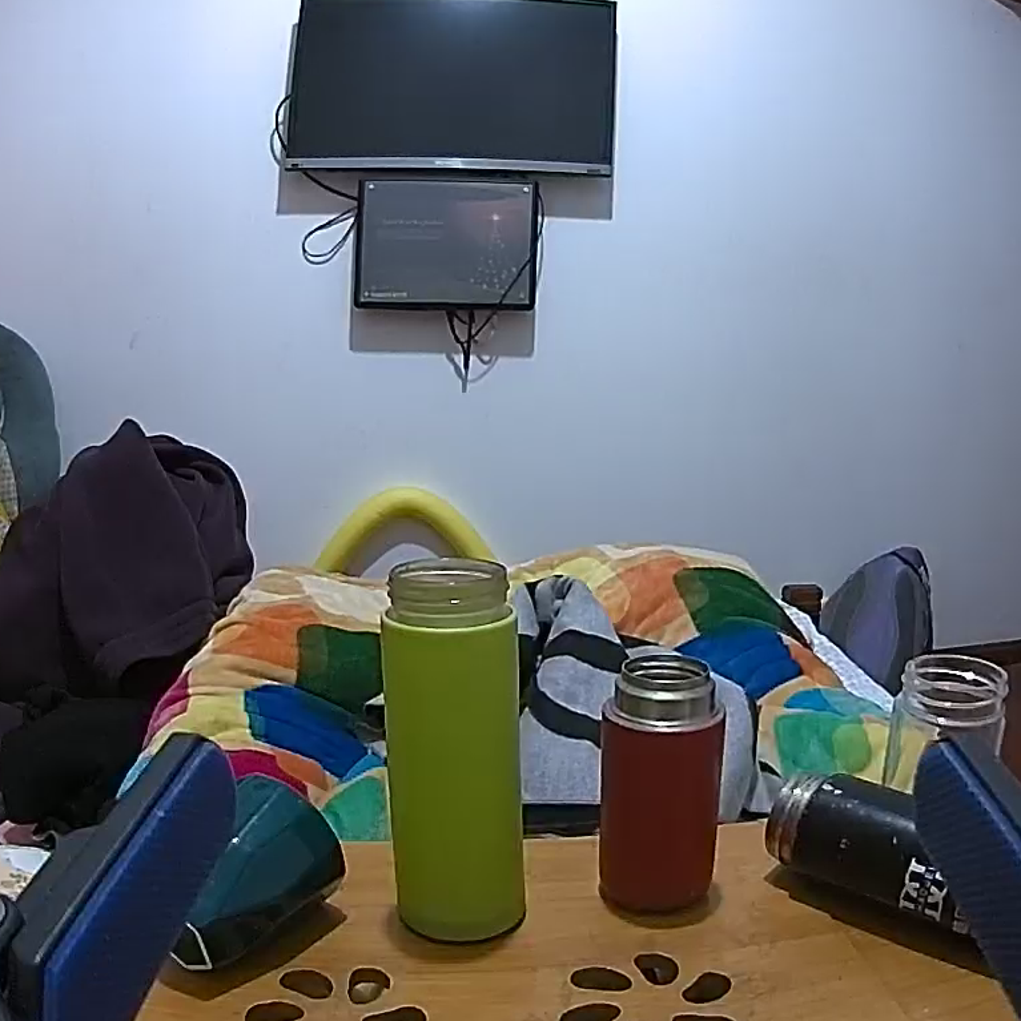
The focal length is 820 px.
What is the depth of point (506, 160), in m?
1.712
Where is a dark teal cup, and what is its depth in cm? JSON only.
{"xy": [258, 880], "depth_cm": 32.1}
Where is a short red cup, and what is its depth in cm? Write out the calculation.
Pixel: (660, 788)
Edges: (600, 780), (720, 789)
Size in the image = sqrt((720 - 600)^2 + (789 - 780)^2) = 120 px
Real size ≈ 5.9 cm
Depth = focal length * real size / size in the image = 820 * 5.9 / 120 = 40.3 cm
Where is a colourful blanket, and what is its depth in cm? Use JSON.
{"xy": [684, 631], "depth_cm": 104.4}
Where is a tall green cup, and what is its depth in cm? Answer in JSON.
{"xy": [451, 751], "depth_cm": 34.6}
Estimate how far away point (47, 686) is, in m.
0.837
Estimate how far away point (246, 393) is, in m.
1.776
